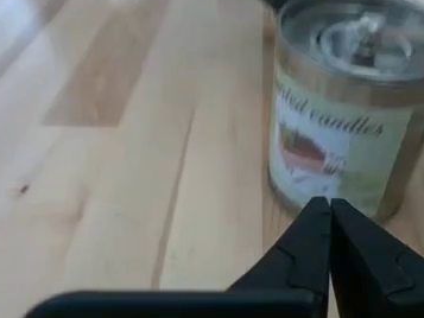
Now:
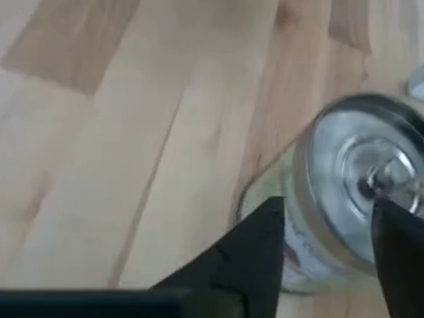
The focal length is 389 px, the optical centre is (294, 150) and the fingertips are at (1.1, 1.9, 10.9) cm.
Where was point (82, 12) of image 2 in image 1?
[100, 78]
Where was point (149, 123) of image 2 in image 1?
[169, 134]
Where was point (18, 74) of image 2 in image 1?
[55, 126]
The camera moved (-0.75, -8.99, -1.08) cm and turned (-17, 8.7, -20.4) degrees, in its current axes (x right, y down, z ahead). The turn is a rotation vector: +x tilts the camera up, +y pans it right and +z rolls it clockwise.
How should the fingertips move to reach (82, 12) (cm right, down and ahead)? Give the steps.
In image 1: (100, 78)
Lens distortion: small
Without the rotation = (100, 78) rotated by (17, -8.7, 20.4) degrees = (56, -160)
Shift in y = -160 - 12 = -172 px
Pixels from centre = -160 - 150 = -310 px
Depth = (focal length * move down - pixels from centre * move ahead) / shift = (389 * (-8.99) - (-310) * (-1.08)) / (-172) = (-3497.11 - 334.8) / (-172) = -3831.91 / (-172) = 22.3 cm
Right of the camera ~ -12.3 cm
Down from the camera ~ -8.0 cm
From the fingertips = (right, down, depth) - fingertips = (-12.3, -8.0, 22.3) - (1.1, 1.9, 10.9) = (-13.4, -9.9, 11.4) cm
Between the fingers? no
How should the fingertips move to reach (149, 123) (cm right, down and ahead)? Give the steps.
In image 1: (169, 134)
Lens distortion: small
Without the rotation = (169, 134) rotated by (17, -8.7, 20.4) degrees = (126, -51)
Shift in y = -51 - 123 = -174 px
Pixels from centre = -51 - 150 = -201 px
Depth = (focal length * move down - pixels from centre * move ahead) / shift = (389 * (-8.99) - (-201) * (-1.08)) / (-174) = (-3497.11 - 217.08) / (-174) = -3714.19 / (-174) = 21.3 cm
Right of the camera = (x - centre x) * depth / focal length = (149 - 294) * 21.3 / 389 = -7.9 cm
Down from the camera = (y - centre y) * depth / focal length = (123 - 150) * 21.3 / 389 = -1.5 cm
From the fingertips = (right, down, depth) - fingertips = (-7.9, -1.5, 21.3) - (1.1, 1.9, 10.9) = (-9.0, -3.4, 10.4) cm
Between the fingers? no
